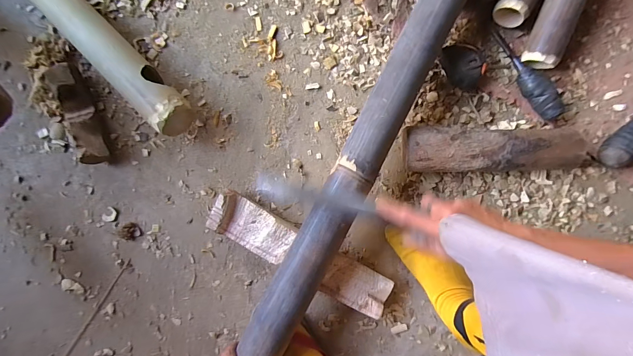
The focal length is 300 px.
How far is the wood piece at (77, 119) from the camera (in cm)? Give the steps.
Opposite edges: (58, 63), (100, 163)
True span ≈ 18.2 cm
Span in the image = √((100 - 58)² + (163 - 63)²) = 108 px
Distance from the camera = focal length · true span / span in the image = 300 · 18.2 / 108 = 50.6 cm
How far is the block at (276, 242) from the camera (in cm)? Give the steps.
Opposite edges: (213, 204), (385, 302)
True span ≈ 32.5 cm
Span in the image = √((385 - 213)² + (302 - 204)²) = 198 px
Distance from the camera = focal length · true span / span in the image = 300 · 32.5 / 198 = 49.2 cm
